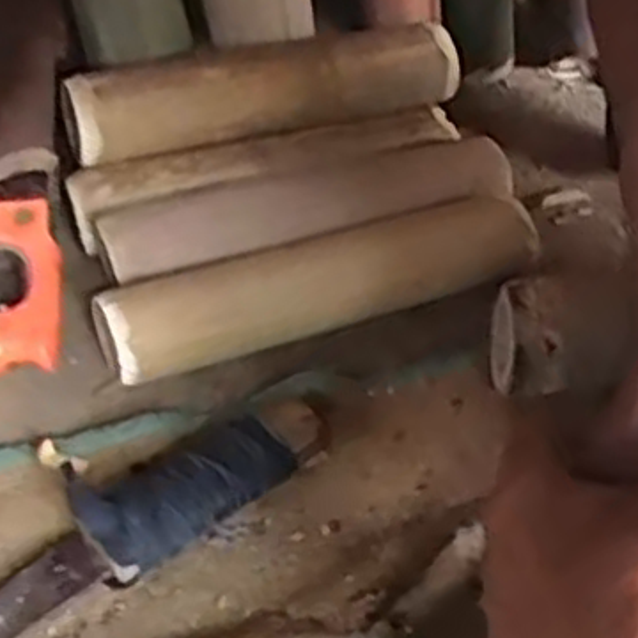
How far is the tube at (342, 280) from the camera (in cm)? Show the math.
Endpoints: (100, 344), (537, 231)
Real size ~ 27.4 cm
Size in pixels = sqrt((537 - 100)**2 + (344 - 231)**2) = 451 px
Focal length ~ 1110 px
Depth = focal length * real size / size in pixels = 1110 * 27.4 / 451 = 67.4 cm
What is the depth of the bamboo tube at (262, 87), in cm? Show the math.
Endpoints: (68, 122), (458, 54)
Real size ~ 26.7 cm
Size in pixels = sqrt((458 - 68)**2 + (122 - 54)**2) = 396 px
Depth = focal length * real size / size in pixels = 1110 * 26.7 / 396 = 74.8 cm
